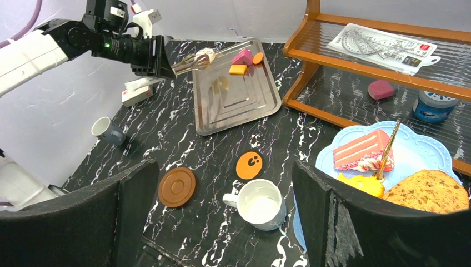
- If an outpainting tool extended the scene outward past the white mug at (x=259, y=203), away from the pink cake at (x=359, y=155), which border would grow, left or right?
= left
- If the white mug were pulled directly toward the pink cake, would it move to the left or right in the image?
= right
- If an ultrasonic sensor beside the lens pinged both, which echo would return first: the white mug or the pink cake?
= the pink cake
